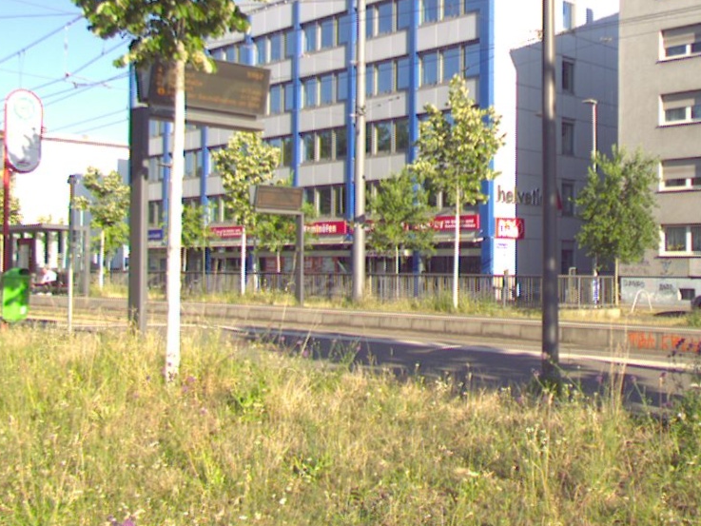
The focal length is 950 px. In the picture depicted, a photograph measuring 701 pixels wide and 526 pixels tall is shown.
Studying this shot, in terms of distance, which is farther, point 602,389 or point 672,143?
point 672,143

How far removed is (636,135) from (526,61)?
33.1ft

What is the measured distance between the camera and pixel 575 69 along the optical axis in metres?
52.0

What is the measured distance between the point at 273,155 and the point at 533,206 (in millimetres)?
20857

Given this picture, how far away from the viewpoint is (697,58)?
127 feet

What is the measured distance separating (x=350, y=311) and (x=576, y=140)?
95.3ft

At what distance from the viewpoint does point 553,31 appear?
22.5 ft

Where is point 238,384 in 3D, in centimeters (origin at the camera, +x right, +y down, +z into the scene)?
(-90, 97, 793)

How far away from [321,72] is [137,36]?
4950cm

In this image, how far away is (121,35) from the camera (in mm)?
8456

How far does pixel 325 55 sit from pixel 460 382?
51263 mm

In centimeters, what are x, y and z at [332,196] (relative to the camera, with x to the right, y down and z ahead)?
(-96, -385, 5650)

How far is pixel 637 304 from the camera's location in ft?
134

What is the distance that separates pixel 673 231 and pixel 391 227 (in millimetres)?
13237

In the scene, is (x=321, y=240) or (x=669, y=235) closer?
(x=669, y=235)

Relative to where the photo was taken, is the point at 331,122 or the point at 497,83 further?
the point at 331,122

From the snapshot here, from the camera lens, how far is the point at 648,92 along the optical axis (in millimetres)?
40448

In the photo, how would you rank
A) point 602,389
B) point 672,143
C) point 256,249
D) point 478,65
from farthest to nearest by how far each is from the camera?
point 256,249
point 478,65
point 672,143
point 602,389

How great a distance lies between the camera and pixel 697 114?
129ft

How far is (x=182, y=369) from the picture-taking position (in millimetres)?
7917

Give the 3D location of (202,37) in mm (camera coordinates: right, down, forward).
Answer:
(-1256, -1882, 8214)

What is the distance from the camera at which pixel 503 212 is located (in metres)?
47.8

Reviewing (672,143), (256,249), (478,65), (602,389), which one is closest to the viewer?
(602,389)
